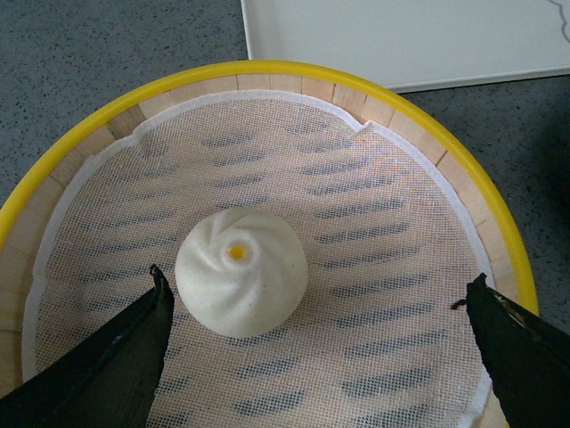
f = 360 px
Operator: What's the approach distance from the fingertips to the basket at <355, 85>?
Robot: Only counting the approach direction, the basket at <355, 85> is forward of the fingertip plane by 4.1 in.
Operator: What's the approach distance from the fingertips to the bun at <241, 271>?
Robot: Only counting the approach direction, the bun at <241, 271> is forward of the fingertip plane by 1.1 in.
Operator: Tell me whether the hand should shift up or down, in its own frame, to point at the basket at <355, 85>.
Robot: In gripper coordinates, the vertical direction toward the basket at <355, 85> is up.
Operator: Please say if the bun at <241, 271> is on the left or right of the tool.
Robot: To center on the bun at <241, 271>, the arm must translate left.
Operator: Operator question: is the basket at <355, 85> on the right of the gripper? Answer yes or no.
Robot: Yes.
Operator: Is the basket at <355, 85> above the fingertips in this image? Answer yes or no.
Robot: Yes.
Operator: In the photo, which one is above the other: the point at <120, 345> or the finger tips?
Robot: In the photo, the finger tips are above the point at <120, 345>.
